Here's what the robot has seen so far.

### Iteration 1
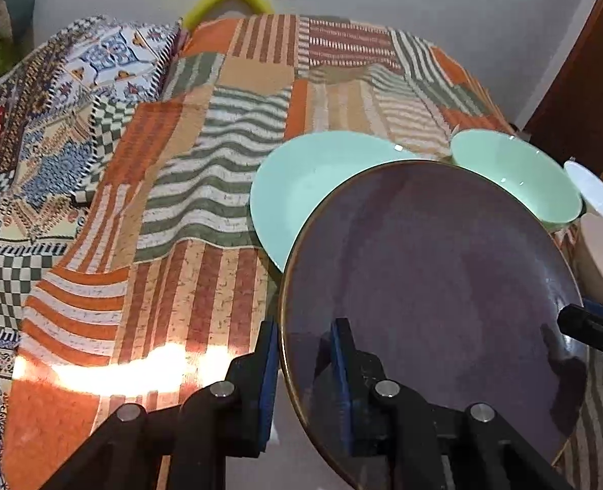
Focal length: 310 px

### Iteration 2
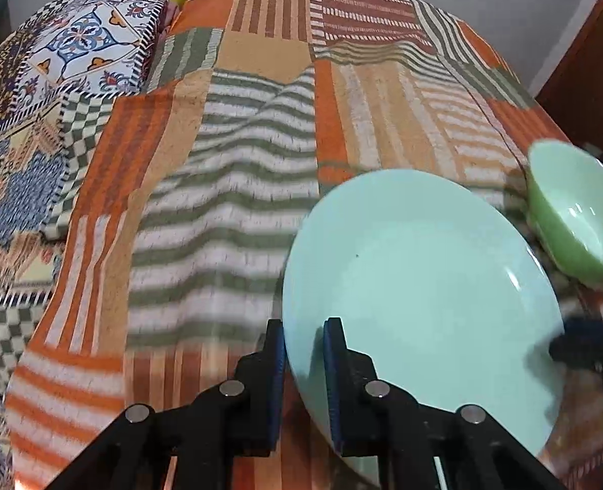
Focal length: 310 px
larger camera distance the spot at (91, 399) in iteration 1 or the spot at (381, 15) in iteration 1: the spot at (381, 15) in iteration 1
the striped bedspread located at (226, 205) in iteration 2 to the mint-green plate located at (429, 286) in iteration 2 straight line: 5 inches
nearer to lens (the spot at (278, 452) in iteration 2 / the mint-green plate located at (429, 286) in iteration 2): the spot at (278, 452) in iteration 2
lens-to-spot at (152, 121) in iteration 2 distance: 10 inches
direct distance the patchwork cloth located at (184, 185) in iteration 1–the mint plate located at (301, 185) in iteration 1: 4 inches
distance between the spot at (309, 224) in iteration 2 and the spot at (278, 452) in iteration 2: 4 inches
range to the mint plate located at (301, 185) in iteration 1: 9 inches
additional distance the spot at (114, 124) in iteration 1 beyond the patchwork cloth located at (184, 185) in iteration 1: 4 inches
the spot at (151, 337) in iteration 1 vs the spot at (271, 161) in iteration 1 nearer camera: the spot at (151, 337) in iteration 1
